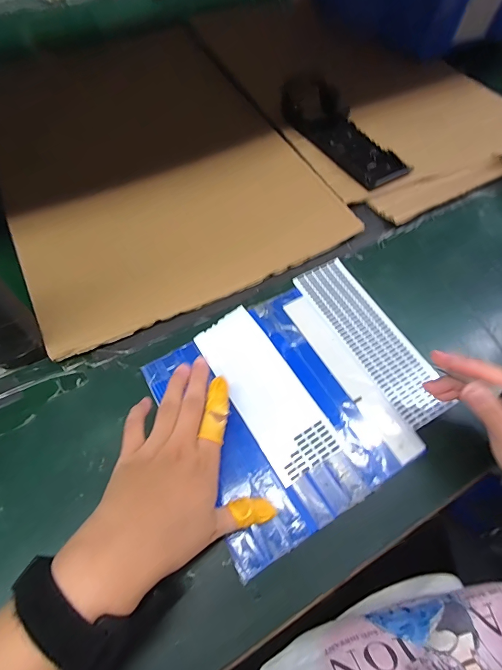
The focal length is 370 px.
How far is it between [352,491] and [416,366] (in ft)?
0.490

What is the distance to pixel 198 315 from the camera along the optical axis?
39.5 centimetres

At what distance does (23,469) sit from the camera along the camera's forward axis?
1.046ft

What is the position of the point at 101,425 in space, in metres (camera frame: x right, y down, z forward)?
(-0.141, 0.084, 0.343)

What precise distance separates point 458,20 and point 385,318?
2.068ft

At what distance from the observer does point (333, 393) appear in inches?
13.89

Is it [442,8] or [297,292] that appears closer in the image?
[297,292]

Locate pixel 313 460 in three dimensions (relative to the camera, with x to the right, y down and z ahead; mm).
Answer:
(55, 109, 320)

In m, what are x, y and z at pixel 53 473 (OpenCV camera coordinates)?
(-0.173, 0.120, 0.319)

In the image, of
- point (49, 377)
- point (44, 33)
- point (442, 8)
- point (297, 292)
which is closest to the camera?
point (49, 377)

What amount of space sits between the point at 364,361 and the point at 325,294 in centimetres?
8.9

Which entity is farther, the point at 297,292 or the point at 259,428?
the point at 297,292

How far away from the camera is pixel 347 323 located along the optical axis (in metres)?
0.401

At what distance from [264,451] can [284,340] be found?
114mm

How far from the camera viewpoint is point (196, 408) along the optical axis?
29.0 centimetres

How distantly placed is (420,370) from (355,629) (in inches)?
9.11

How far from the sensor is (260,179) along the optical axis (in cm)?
51.8

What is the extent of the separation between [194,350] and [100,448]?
12.3cm

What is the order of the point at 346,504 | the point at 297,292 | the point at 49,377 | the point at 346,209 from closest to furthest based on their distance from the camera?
the point at 346,504
the point at 49,377
the point at 297,292
the point at 346,209

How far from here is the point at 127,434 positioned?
0.905 ft

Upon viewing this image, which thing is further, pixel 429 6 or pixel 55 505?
pixel 429 6

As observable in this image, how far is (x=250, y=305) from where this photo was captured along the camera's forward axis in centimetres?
39.8

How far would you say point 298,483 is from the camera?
312mm
